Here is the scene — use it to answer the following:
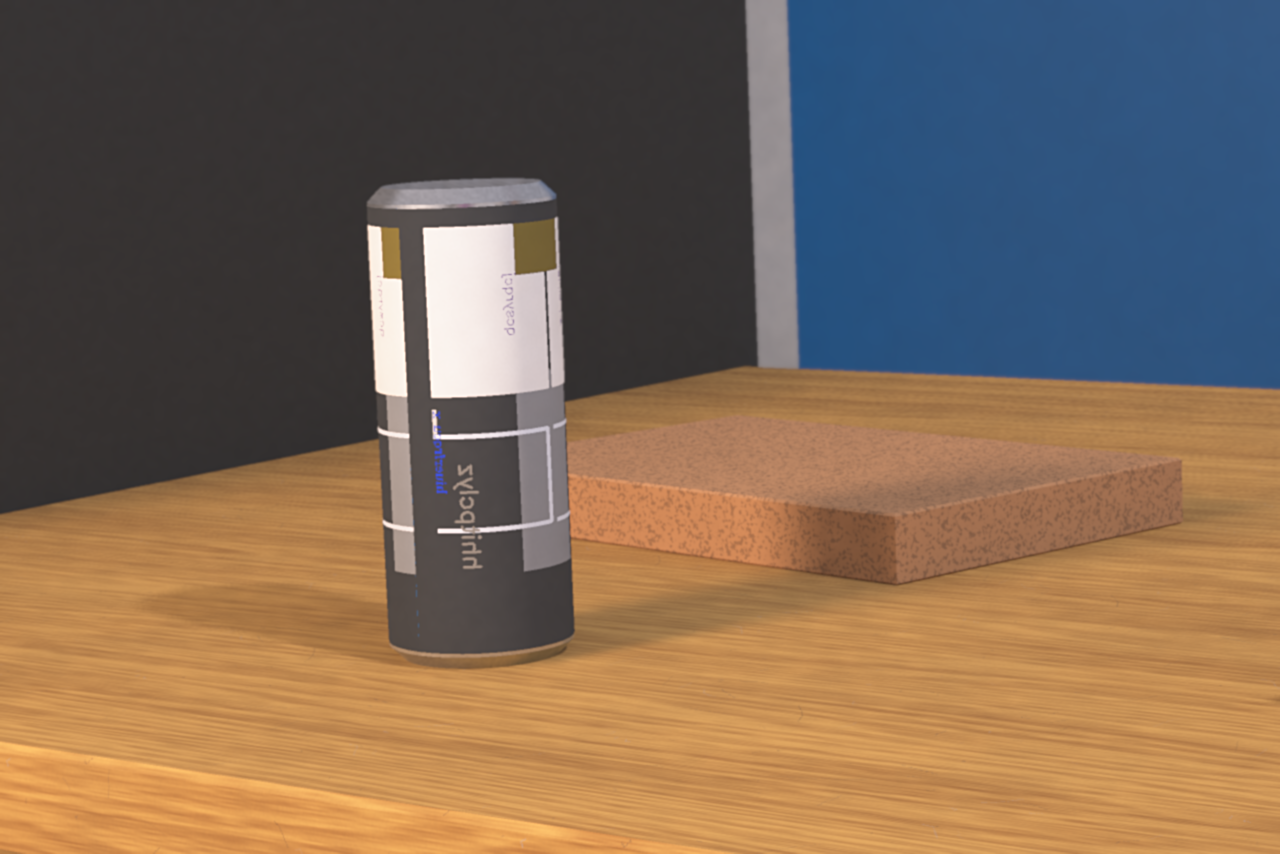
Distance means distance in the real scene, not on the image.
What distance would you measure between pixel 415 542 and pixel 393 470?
0.84 inches

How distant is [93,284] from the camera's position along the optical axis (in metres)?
1.259

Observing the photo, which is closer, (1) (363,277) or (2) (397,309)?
(2) (397,309)

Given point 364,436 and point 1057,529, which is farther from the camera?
point 364,436

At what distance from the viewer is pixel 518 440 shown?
89.7 cm

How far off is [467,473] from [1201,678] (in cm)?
20.7

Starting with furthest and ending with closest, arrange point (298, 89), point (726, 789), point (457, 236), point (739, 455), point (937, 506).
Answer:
point (298, 89), point (739, 455), point (937, 506), point (457, 236), point (726, 789)

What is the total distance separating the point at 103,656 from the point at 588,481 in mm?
219

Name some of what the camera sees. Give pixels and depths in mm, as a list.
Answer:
- box (858,496): 1040 mm

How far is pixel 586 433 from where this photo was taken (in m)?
1.390

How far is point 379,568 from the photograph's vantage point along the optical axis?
107.5cm

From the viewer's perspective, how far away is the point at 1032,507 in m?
1.046

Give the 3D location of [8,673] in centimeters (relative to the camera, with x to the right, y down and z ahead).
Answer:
(-18.0, 7.0, 92.5)

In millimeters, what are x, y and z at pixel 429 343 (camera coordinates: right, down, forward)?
(-58, -23, 892)

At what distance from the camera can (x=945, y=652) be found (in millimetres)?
903

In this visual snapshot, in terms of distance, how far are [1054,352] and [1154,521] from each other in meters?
1.386

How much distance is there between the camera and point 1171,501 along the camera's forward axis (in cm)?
109.5

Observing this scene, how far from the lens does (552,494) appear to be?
35.74 inches
